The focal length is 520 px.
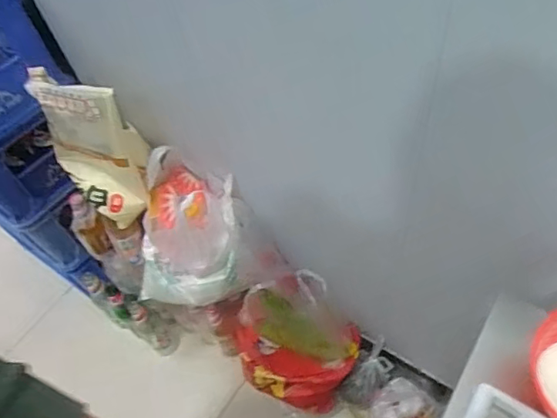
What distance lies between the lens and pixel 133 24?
93.1 cm

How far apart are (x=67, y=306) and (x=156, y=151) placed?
909 mm

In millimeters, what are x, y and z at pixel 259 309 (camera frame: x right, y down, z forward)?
(-38, 230, 1207)

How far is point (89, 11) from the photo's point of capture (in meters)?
0.93

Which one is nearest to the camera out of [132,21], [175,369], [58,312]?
[132,21]

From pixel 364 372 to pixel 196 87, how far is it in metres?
0.76

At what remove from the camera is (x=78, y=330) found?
1.70 meters

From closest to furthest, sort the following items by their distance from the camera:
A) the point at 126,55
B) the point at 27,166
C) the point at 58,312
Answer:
1. the point at 126,55
2. the point at 27,166
3. the point at 58,312

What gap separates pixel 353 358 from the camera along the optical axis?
1.24m

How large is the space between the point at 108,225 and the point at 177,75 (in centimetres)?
35.6

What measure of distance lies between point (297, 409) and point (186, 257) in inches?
20.21

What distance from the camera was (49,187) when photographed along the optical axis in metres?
1.19

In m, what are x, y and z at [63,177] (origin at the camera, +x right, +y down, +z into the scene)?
(-0.445, -0.067, 1.189)

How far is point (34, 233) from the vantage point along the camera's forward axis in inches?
50.29

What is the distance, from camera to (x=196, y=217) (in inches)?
41.99

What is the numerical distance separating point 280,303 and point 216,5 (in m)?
0.68

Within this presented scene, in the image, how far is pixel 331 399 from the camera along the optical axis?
1287 mm

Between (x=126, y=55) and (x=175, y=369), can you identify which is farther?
(x=175, y=369)

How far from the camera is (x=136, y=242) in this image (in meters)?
1.20

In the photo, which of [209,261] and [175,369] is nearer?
[209,261]

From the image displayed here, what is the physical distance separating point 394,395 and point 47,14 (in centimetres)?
105.1

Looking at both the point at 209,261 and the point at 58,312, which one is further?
the point at 58,312

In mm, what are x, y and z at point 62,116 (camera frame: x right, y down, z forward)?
(-351, -155, 930)
